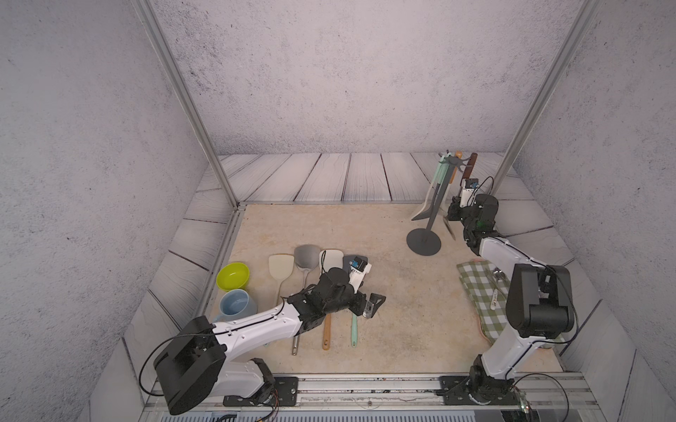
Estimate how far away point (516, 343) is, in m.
0.54
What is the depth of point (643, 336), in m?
0.61
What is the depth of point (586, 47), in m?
0.75
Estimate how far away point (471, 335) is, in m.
0.85
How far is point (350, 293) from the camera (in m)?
0.70
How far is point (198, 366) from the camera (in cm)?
41.7
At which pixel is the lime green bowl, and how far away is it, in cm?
(233, 275), 97.8 cm
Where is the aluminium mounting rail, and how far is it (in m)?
(322, 398), 0.738 m
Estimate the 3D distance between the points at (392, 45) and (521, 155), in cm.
64.5
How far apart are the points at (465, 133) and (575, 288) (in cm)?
62.2
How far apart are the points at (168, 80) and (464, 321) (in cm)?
122.1
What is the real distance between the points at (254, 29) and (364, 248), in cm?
80.3
